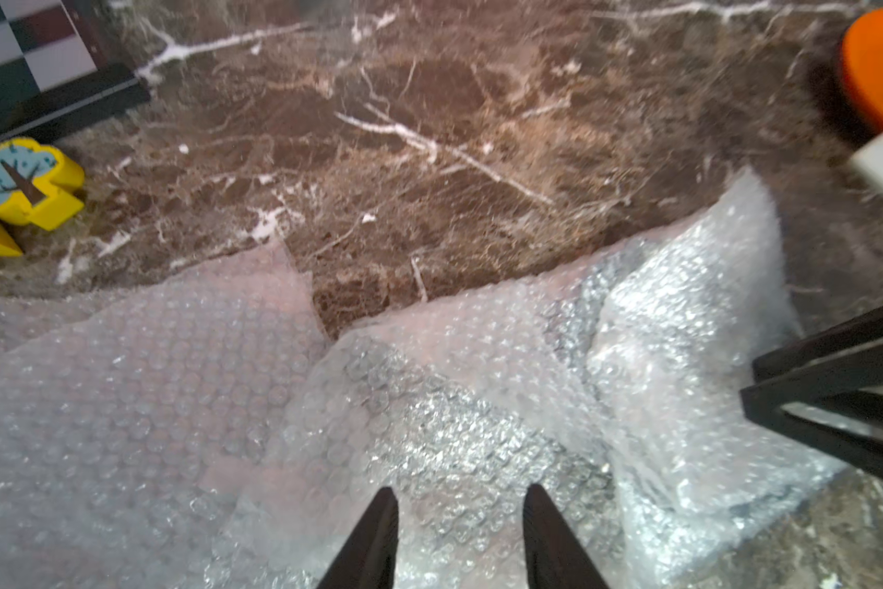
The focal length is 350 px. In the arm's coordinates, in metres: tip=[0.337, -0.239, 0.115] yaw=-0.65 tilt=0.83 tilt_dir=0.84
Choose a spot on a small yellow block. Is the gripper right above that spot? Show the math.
Small yellow block: pixel (44, 201)
Where the gripper would land: (441, 472)
Gap right in the image ~ -0.241 m
Gap up in the image ~ 0.141 m
Image right, in the arm's axes = (cos(yaw), sin(yaw)) = (cos(-0.65), sin(-0.65)) = (0.796, -0.605)
Image up, in the arm's axes = (-sin(yaw), cos(yaw)) = (0.605, 0.796)
Move = gap right * image right + gap up * image up = -0.241 * (0.796, -0.605) + 0.141 * (0.605, 0.796) = (-0.107, 0.258) m
Goal = tip + move = (0.337, -0.239) + (-0.107, 0.258) = (0.230, 0.019) m
Length of the move = sqrt((-0.107)**2 + 0.258**2) = 0.279 m
Lined up (within 0.02 m)? 0.279 >= 0.02, so no
